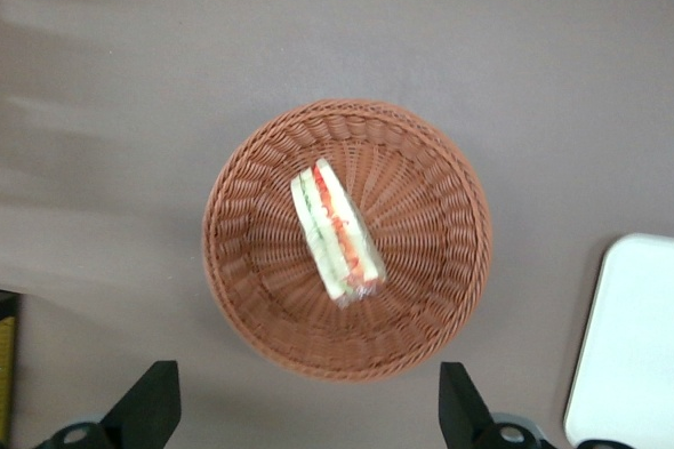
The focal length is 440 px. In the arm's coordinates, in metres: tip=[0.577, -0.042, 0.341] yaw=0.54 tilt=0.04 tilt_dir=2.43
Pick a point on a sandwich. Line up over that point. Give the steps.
Sandwich: at (337, 232)
Spot straight below the gripper: (334, 253)
Offset right in the image ~ 0.003 m
Offset up in the image ~ 0.017 m
Image right, in the arm's axes = (cos(yaw), sin(yaw)) = (cos(0.54), sin(0.54)) = (0.858, 0.514)
Image up, in the arm's axes = (-sin(yaw), cos(yaw)) = (-0.514, 0.858)
Move = offset right * image right + offset up * image up = 0.003 * (0.858, 0.514) + 0.017 * (-0.514, 0.858) = (-0.006, 0.016) m
New position = tip + move = (0.577, -0.042) + (-0.006, 0.016) = (0.571, -0.026) m
Length of the move = sqrt((-0.006)**2 + 0.016**2) = 0.017 m
Lined up before moving (within 0.02 m)? 0.017 < 0.02, so yes
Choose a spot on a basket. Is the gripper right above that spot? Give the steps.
Basket: at (434, 288)
Spot straight below the gripper: (334, 253)
Offset right in the image ~ 0.108 m
Offset up in the image ~ -0.060 m
Image right, in the arm's axes = (cos(yaw), sin(yaw)) = (cos(0.54), sin(0.54)) = (0.858, 0.514)
Image up, in the arm's axes = (-sin(yaw), cos(yaw)) = (-0.514, 0.858)
Move = offset right * image right + offset up * image up = 0.108 * (0.858, 0.514) + (-0.060) * (-0.514, 0.858) = (0.124, 0.004) m
New position = tip + move = (0.577, -0.042) + (0.124, 0.004) = (0.701, -0.038) m
Length of the move = sqrt(0.124**2 + 0.004**2) = 0.124 m
Lined up (within 0.02 m)? 0.124 >= 0.02, so no
